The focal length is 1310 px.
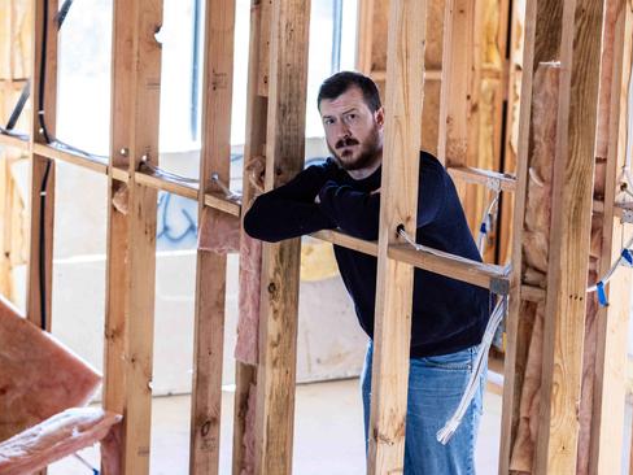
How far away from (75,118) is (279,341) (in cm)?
303

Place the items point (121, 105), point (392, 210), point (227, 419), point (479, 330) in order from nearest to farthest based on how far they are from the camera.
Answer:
point (392, 210) → point (479, 330) → point (121, 105) → point (227, 419)

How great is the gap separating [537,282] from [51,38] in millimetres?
2395

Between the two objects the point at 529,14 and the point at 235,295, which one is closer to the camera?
the point at 529,14

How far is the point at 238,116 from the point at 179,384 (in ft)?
4.40

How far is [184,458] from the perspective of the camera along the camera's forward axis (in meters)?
5.57

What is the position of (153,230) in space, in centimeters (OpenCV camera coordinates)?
(-48, -2, 386)

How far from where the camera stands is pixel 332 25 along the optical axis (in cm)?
659

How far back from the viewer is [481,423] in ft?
20.1

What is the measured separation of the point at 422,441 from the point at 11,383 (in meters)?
1.70

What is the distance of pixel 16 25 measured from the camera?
19.2ft

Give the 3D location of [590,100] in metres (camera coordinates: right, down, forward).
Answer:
(0.47, -0.24, 2.25)

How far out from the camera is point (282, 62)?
10.4 ft

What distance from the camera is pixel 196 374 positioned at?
12.1 feet

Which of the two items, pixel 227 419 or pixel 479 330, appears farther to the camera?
pixel 227 419

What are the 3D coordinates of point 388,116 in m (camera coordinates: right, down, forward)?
(0.15, -0.25, 2.72)

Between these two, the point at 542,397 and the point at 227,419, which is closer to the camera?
the point at 542,397

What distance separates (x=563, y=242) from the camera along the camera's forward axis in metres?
2.30

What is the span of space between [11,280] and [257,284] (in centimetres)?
297

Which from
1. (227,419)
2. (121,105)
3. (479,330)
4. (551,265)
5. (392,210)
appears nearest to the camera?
(551,265)

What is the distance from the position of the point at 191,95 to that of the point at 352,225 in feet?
11.3

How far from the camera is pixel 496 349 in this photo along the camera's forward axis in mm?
7126

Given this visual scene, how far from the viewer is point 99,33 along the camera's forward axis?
5.95 metres
